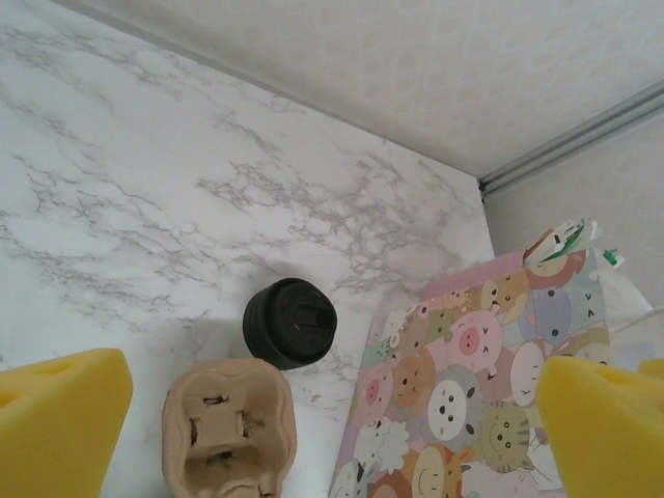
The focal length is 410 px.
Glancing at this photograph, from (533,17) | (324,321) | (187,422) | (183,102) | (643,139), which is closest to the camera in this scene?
(187,422)

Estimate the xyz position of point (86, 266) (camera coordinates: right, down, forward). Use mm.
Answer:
(-209, 16, 345)

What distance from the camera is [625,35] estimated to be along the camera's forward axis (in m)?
0.527

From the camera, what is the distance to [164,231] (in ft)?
1.298

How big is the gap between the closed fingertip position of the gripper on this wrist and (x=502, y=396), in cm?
26.4

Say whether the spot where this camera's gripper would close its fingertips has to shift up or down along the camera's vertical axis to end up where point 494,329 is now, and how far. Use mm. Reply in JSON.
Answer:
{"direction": "down", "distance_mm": 41}

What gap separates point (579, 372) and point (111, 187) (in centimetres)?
40.2

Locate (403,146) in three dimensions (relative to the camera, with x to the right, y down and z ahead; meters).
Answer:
(0.125, -0.173, 0.700)

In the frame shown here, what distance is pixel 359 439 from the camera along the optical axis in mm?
414

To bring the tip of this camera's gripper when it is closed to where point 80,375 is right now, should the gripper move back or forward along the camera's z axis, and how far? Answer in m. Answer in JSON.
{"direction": "back", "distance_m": 0.018}

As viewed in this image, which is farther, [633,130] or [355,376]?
[633,130]

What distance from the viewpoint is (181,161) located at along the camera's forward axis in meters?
0.433

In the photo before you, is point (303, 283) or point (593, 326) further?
point (303, 283)

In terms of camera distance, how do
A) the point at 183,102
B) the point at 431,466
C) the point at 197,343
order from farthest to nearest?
the point at 183,102 > the point at 197,343 > the point at 431,466

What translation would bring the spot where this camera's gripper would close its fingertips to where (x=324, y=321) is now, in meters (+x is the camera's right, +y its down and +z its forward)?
(-0.007, 0.045, 0.316)

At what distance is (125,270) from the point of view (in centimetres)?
36.2

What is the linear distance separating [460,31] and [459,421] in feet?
1.481

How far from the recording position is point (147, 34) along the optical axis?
462 millimetres

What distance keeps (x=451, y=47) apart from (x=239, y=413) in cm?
50.2

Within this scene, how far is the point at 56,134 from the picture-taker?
0.366 metres

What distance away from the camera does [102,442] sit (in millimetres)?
85

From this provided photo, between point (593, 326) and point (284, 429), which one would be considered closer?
point (593, 326)

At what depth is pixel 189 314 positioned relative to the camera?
1.256 feet

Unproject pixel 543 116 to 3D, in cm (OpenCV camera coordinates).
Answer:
(35.7, -21.9, 67.7)

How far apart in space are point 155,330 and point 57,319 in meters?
0.075

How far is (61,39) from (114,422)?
45.2 cm

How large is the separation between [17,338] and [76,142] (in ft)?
0.595
